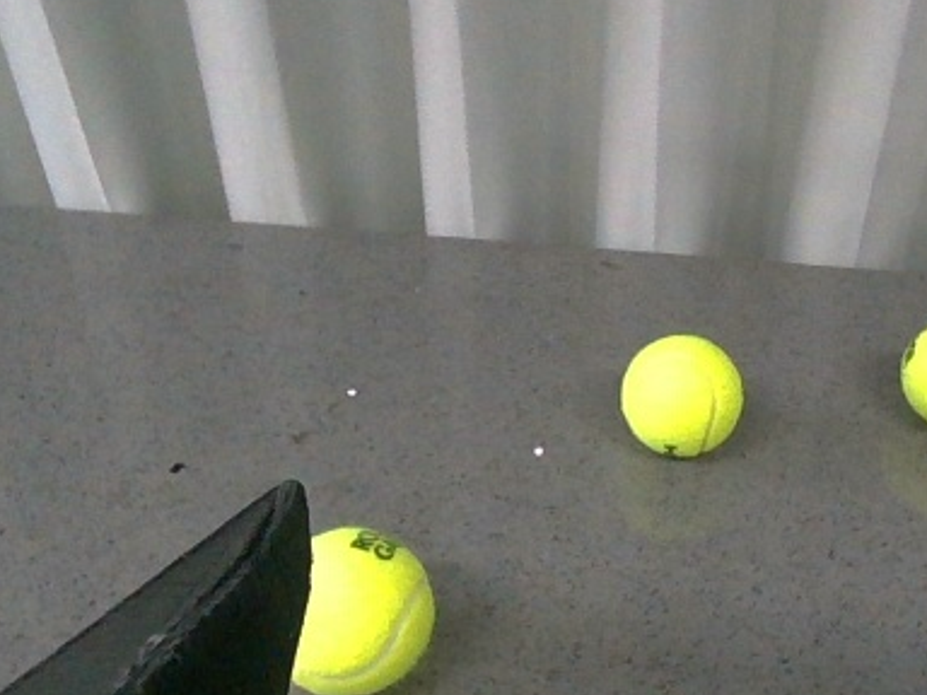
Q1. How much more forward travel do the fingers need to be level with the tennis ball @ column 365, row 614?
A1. 185 mm more.

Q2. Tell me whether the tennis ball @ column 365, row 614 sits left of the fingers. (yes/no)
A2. Yes

